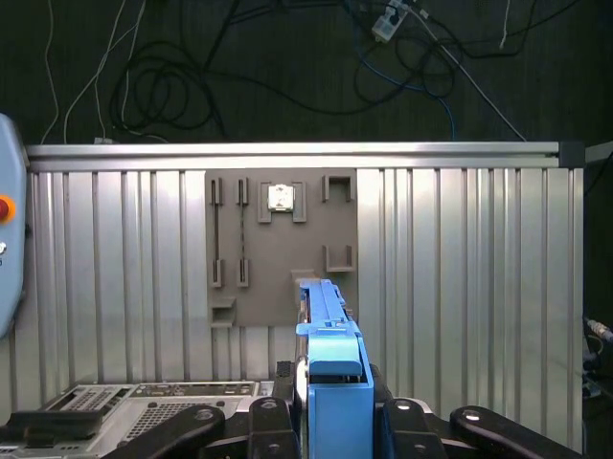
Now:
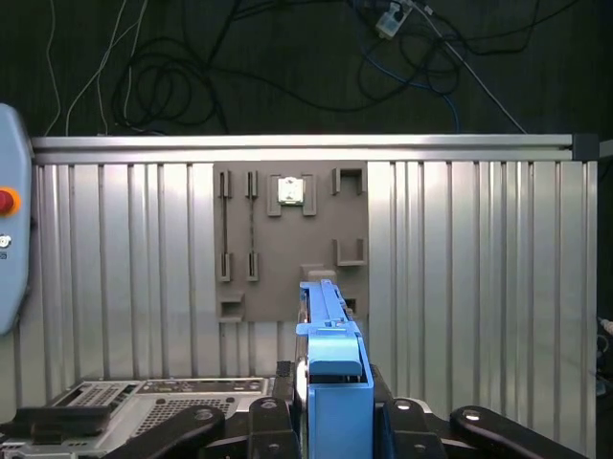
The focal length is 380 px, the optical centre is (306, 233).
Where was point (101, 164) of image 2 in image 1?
[95, 172]
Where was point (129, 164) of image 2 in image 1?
[123, 172]
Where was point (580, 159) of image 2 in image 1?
[567, 166]
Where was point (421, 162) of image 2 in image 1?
[410, 169]
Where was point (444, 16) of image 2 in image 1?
[440, 20]
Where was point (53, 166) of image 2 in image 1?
[47, 174]
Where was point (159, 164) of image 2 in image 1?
[152, 172]
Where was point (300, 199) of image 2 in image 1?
[290, 206]
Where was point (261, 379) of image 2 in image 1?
[251, 382]
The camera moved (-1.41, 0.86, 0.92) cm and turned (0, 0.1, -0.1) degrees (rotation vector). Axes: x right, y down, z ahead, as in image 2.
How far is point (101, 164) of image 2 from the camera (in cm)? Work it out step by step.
Same point in image 1: (95, 172)
Lens distortion: small
With the camera's turn undone = (95, 172) rotated by (0, -0.1, 0.1) degrees = (94, 172)
Parallax in y = 172 - 164 = 8 px, too small to triangulate
Depth ≈ 51.2 cm
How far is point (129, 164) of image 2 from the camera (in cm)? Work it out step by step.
Same point in image 1: (123, 172)
Lens distortion: small
With the camera's turn undone = (123, 172) rotated by (0, -0.1, 0.1) degrees = (122, 172)
Parallax in y = 172 - 164 = 8 px, too small to triangulate
Depth ≈ 51.4 cm
